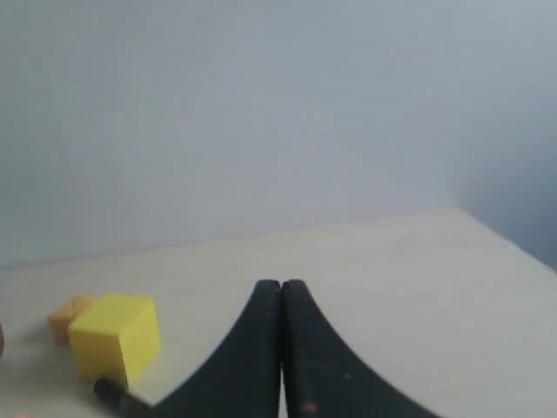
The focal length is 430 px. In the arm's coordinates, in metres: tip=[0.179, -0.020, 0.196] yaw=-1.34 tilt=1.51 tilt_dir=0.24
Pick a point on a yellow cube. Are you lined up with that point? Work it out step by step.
Yellow cube: at (115, 339)
Going straight down, the gripper lands: below the image
Error right in the image ≈ -0.166 m
Error up in the image ≈ 0.222 m
Image right, in the arm's axes = (cos(yaw), sin(yaw)) = (cos(-1.34), sin(-1.34)) = (0.229, -0.973)
Image up, in the arm's axes = (-sin(yaw), cos(yaw)) = (0.973, 0.229)
Move = error right × image right + error up × image up = -0.166 × (0.229, -0.973) + 0.222 × (0.973, 0.229) = (0.178, 0.212) m
New position = tip + move = (0.179, -0.020) + (0.178, 0.212) = (0.357, 0.192) m
Distance to move = √(0.178² + 0.212²) = 0.277 m
Lined up (within 0.02 m)? 0.277 ≥ 0.02, so no
